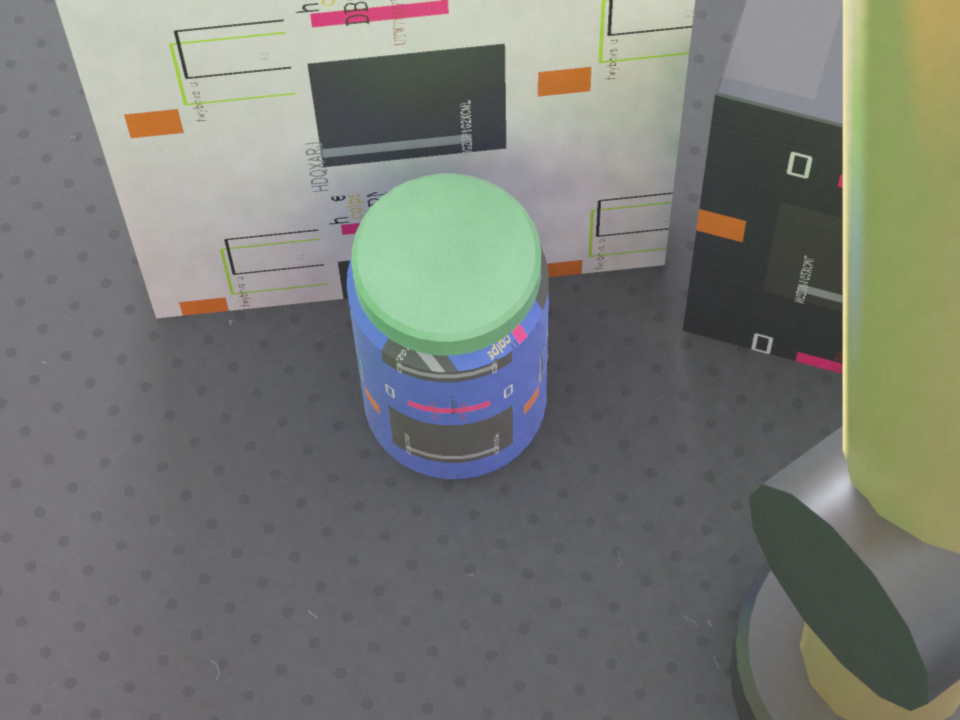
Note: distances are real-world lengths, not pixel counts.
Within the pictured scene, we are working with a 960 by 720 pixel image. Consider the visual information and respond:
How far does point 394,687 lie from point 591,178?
198 mm

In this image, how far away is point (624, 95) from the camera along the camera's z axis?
81.1cm

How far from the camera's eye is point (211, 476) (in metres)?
0.895

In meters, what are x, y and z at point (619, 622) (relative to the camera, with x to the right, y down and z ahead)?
(0.051, 0.096, 0.868)

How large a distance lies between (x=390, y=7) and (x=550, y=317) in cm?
20.6

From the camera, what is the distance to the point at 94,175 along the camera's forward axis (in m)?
0.952

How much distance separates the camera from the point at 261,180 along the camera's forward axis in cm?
83.7

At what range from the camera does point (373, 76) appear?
783 mm

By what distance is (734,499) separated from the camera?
88.8cm

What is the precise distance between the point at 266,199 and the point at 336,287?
77 millimetres

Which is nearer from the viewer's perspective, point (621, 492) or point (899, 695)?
point (899, 695)

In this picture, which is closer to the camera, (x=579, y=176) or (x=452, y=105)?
(x=452, y=105)

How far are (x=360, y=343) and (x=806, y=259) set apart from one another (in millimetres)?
161

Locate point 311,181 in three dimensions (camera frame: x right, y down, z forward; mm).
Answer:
(-60, -64, 841)

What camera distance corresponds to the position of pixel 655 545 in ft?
2.888

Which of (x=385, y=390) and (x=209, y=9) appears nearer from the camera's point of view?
(x=209, y=9)

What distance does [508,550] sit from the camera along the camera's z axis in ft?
2.888
